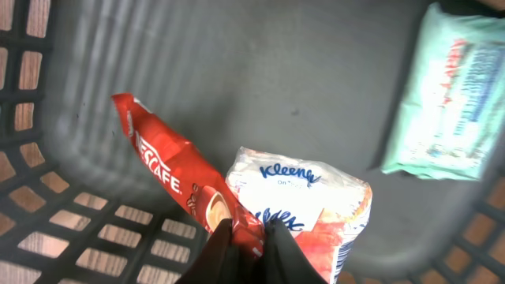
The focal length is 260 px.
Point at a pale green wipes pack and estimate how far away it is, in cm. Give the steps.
Location: (454, 102)
Edge pixels: (431, 179), (478, 15)
Size in pixels = sqrt((478 - 431)**2 + (179 - 15)**2) = 171 px
Real size ~ 11.7 cm
Depth = focal length * real size / size in pixels = 260 * 11.7 / 171 = 17.8 cm
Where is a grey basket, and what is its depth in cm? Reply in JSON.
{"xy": [236, 71], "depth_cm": 19.5}
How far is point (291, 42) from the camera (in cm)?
19.1
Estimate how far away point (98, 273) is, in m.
0.147
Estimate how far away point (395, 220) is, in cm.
23.1
